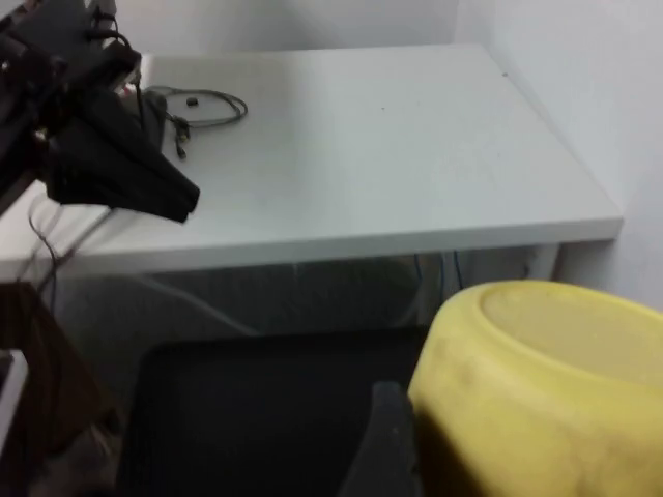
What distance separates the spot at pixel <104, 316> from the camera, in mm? Maybe 1605 mm.
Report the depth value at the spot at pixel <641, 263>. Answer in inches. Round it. That's 31 in.
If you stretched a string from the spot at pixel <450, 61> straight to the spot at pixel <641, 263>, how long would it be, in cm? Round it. Looks like 60 cm.
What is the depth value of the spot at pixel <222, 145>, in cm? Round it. The spot at pixel <222, 145> sits about 96 cm away.
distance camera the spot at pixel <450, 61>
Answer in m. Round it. The depth is 1.22 m.
